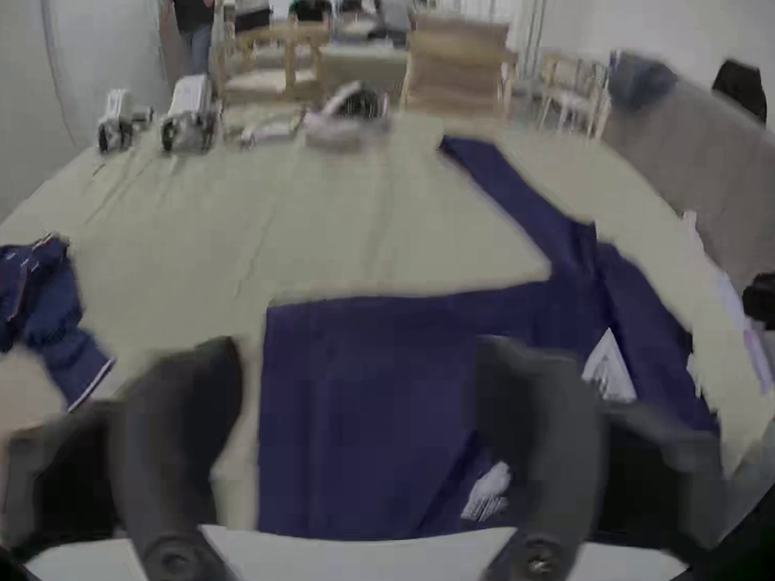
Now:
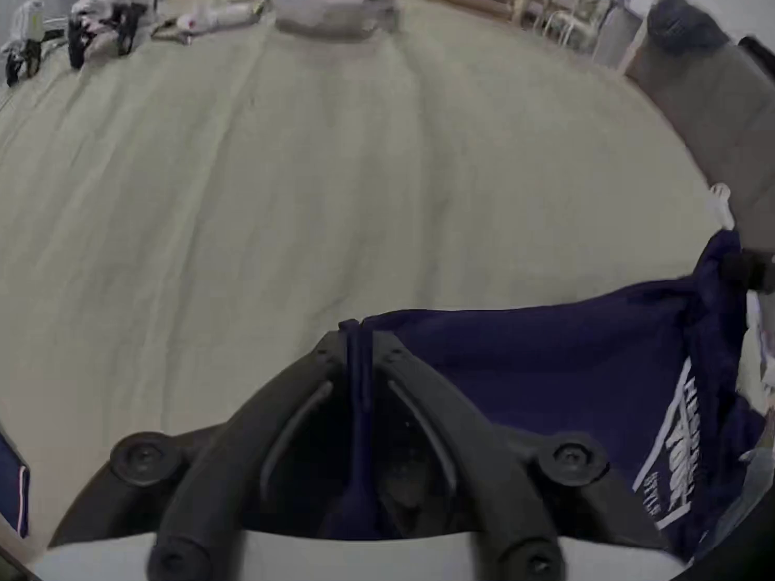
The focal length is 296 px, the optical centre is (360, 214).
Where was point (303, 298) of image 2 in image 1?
[310, 276]
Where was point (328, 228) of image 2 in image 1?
[325, 249]
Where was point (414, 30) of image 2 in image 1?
[403, 141]
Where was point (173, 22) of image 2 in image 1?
[237, 131]
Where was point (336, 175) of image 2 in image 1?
[333, 227]
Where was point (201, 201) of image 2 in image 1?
[264, 236]
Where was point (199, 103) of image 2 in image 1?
[261, 189]
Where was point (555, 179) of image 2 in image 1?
[473, 227]
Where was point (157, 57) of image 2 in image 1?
[228, 156]
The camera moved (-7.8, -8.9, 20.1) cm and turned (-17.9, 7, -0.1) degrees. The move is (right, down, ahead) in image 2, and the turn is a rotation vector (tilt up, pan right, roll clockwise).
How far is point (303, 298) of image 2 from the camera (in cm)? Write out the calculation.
Match in image 1: (310, 276)
Lens distortion: small
Corrected for the turn = (310, 276) rotated by (17.9, -7, 0.1) degrees = (273, 183)
Parallax in y = 183 - 298 = -115 px
Pixels from centre = 183 - 214 = -31 px
Depth = (focal length · move down - pixels from centre · move ahead) / parallax = (296 · (-8.9) - (-31) · 20.1) / (-115) = (-2634.4 - (-623.1)) / (-115) = -2011.3 / (-115) = 17.5 cm
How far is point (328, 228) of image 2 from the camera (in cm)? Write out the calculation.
Match in image 1: (325, 249)
Lens distortion: small
Corrected for the turn = (325, 249) rotated by (17.9, -7, 0.1) degrees = (287, 155)
Parallax in y = 155 - 228 = -73 px
Pixels from centre = 155 - 214 = -59 px
Depth = (focal length · move down - pixels from centre · move ahead) / parallax = (296 · (-8.9) - (-59) · 20.1) / (-73) = (-2634.4 - (-1185.9)) / (-73) = -1448.5 / (-73) = 19.8 cm
